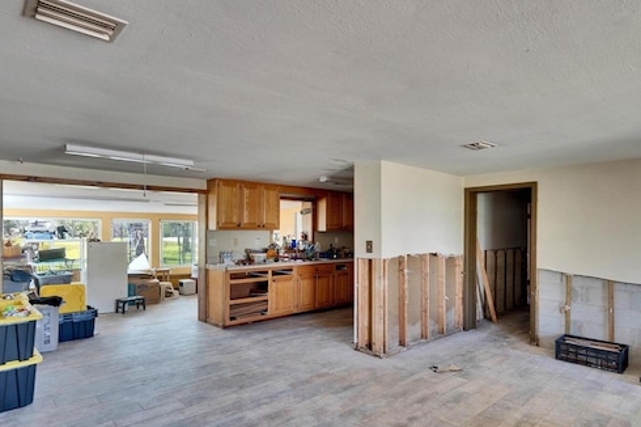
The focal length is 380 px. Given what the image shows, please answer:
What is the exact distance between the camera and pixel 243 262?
657 cm

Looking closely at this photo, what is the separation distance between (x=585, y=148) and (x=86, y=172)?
5.91 m

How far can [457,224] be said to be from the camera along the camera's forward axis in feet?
18.9

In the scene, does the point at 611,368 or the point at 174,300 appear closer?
the point at 611,368

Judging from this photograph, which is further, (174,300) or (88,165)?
(174,300)

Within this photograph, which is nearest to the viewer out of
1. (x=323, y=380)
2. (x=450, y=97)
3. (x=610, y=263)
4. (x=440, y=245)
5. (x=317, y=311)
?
(x=450, y=97)

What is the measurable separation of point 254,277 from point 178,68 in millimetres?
4561

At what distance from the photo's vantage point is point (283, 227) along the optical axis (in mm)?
11788

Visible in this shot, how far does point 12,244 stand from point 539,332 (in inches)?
425

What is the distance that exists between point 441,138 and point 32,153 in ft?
14.0

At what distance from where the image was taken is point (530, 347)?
4772mm

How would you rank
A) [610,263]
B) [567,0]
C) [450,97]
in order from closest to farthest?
1. [567,0]
2. [450,97]
3. [610,263]

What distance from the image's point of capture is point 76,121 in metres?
2.87

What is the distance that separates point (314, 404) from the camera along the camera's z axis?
3160 mm

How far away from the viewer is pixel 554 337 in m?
4.82

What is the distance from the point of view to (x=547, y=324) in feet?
16.1

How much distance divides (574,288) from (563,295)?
16 cm

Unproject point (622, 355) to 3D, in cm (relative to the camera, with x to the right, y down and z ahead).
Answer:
(316, 149, 397)

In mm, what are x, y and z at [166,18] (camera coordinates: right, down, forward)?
(-593, -746, 1488)

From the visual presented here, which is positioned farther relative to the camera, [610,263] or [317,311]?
[317,311]

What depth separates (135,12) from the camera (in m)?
1.44

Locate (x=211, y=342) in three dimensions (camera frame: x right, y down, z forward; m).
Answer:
(-1.43, 1.69, 4.93)

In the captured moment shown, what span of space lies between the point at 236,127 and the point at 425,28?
1.87 metres
